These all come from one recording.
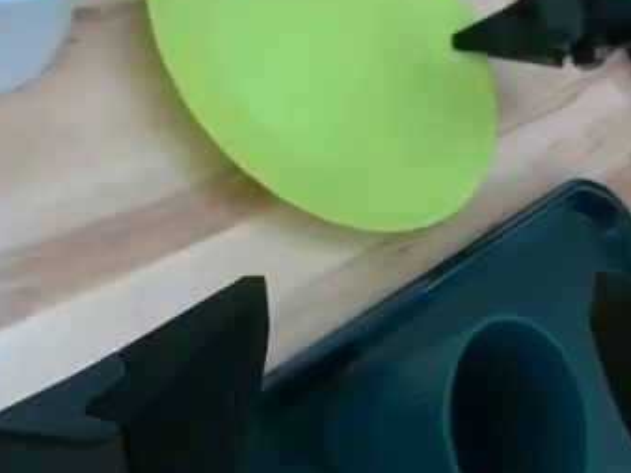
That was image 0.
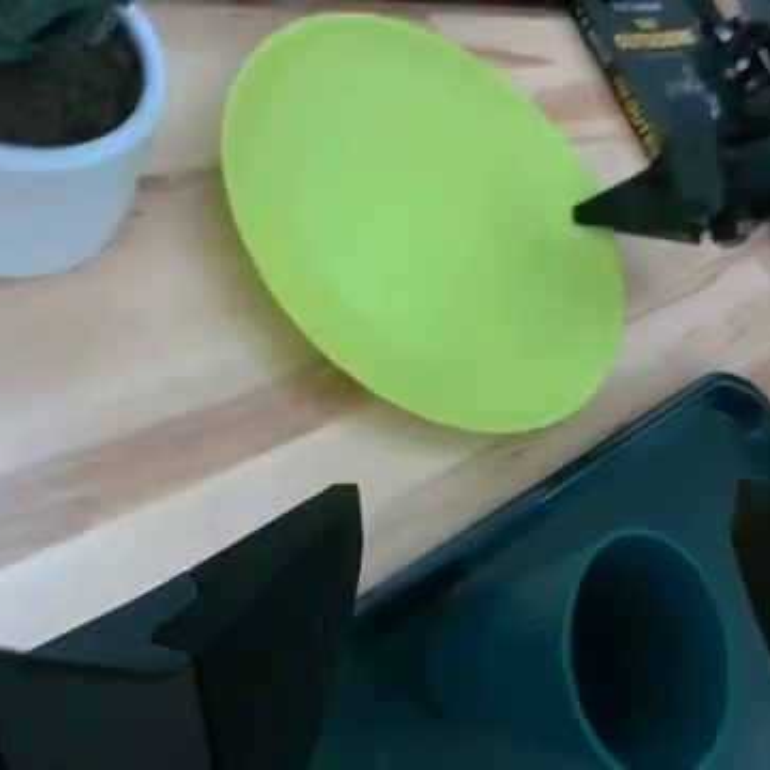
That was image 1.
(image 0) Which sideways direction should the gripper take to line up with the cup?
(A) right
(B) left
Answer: A
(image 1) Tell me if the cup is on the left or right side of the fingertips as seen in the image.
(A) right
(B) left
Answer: A
